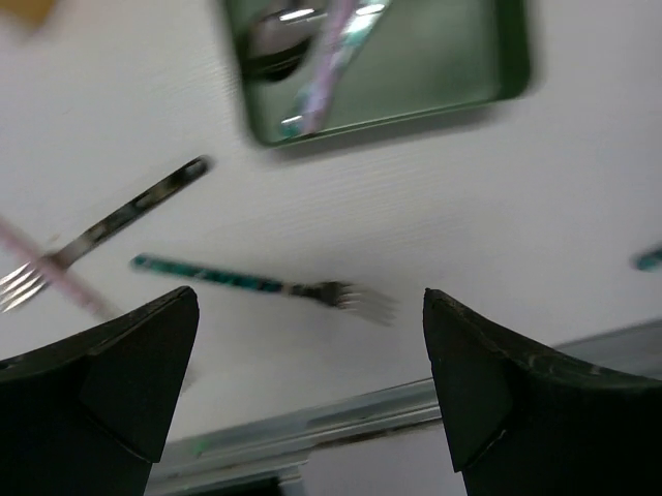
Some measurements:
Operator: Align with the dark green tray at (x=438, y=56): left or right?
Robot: right
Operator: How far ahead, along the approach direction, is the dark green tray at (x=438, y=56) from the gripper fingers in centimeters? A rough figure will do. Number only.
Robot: 21
